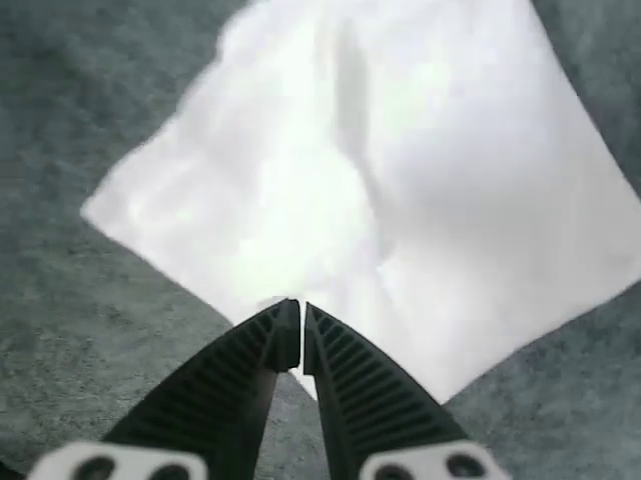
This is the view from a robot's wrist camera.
Q1. the depth at point (311, 443)?
A1. 0.25 m

Q2. Tell me the distance from the viewpoint to point (578, 165).
A2. 0.18 m

Q3. In terms of distance to the camera, which is greater: point (462, 81) or point (613, 377)?
A3. Point (613, 377)

